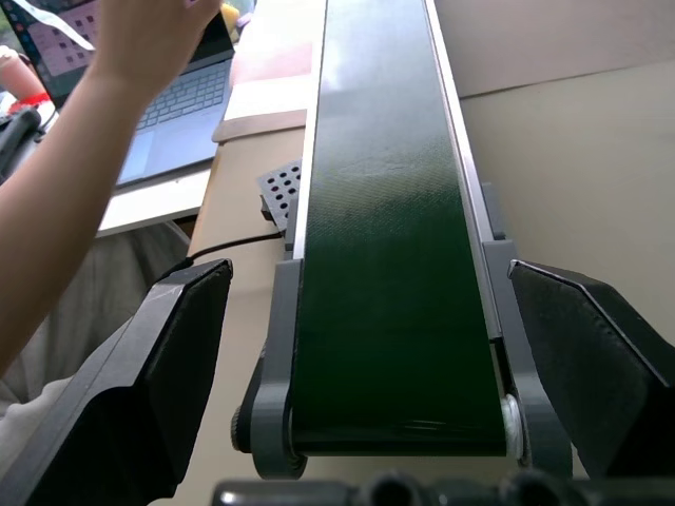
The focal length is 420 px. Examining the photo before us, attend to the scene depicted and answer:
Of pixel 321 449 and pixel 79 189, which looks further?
pixel 79 189

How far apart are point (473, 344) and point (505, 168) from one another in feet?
0.626

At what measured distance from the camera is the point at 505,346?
134 millimetres

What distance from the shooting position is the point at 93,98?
296 millimetres

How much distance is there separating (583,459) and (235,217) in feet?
0.915

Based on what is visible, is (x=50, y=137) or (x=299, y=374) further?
(x=50, y=137)

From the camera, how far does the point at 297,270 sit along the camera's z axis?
6.58 inches

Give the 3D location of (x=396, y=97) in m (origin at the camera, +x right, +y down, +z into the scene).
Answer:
(0.030, -0.080, 0.212)

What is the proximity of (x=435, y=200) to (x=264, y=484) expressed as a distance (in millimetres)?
137

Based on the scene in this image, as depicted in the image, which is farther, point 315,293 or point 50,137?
point 50,137

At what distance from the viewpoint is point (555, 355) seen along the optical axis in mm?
85

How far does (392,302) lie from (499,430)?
0.053m

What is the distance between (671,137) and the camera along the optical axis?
0.888ft

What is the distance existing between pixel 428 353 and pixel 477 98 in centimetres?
26.9

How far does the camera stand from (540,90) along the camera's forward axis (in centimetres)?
32.7

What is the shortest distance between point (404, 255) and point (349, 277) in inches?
0.89

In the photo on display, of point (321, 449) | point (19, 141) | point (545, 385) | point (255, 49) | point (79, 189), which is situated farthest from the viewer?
point (19, 141)

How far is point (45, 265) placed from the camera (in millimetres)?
283

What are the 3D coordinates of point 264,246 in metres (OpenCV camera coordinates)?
(-0.052, -0.006, 0.297)

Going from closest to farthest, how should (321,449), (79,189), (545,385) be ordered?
1. (545,385)
2. (321,449)
3. (79,189)

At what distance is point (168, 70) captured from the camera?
312 millimetres

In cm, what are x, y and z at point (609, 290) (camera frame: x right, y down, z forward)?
(5.0, 0.7, 7.6)

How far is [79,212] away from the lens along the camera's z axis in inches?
11.66
